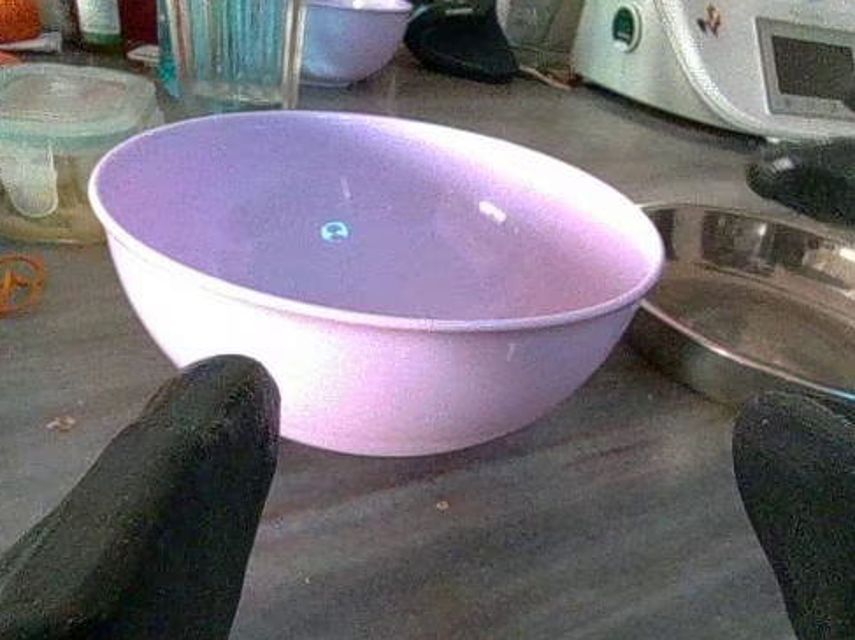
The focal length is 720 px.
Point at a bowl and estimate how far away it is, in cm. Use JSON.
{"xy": [364, 276], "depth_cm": 24.3}
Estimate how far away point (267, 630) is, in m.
0.145
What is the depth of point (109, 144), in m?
0.252
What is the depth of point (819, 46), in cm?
58.9
